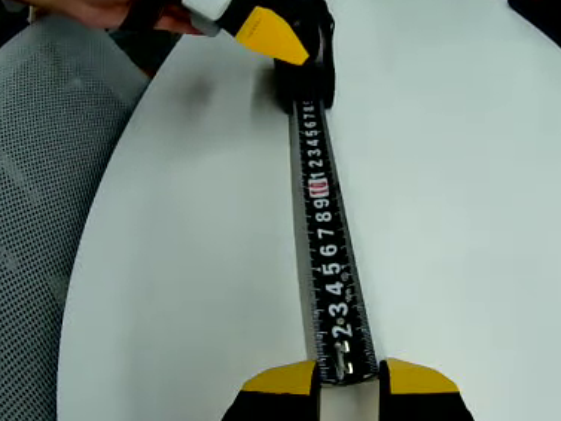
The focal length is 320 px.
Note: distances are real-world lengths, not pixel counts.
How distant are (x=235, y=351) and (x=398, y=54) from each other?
1.023ft

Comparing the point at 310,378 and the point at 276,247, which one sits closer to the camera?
the point at 310,378

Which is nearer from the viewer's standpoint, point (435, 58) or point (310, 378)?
point (310, 378)

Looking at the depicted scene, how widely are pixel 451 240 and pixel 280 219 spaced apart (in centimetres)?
10.0

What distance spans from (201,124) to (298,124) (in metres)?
0.10

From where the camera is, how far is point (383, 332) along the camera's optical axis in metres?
0.14

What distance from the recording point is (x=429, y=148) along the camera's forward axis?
0.654 feet

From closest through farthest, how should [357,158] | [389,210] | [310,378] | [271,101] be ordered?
[310,378], [389,210], [357,158], [271,101]

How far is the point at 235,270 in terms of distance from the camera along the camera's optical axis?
0.565 feet

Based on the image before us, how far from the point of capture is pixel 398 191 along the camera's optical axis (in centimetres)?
18.2

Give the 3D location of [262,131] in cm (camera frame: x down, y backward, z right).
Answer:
(-6.2, -24.5, -1.5)

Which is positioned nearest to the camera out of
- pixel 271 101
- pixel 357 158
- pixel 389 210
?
pixel 389 210

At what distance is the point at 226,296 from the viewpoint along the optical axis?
164mm

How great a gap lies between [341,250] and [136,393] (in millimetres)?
138

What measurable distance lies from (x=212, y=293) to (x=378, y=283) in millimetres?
89

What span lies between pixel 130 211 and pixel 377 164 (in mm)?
182

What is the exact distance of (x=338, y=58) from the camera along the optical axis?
0.987ft

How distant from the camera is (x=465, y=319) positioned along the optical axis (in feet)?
0.42

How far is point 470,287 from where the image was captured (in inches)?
5.32

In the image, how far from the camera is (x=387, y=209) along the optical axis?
176 mm

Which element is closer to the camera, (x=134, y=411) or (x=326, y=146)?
(x=134, y=411)

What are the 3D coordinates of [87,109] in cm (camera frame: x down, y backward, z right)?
(-10.2, -27.9, -21.2)

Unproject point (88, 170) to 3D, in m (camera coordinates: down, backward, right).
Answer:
(-0.037, -0.272, -0.195)
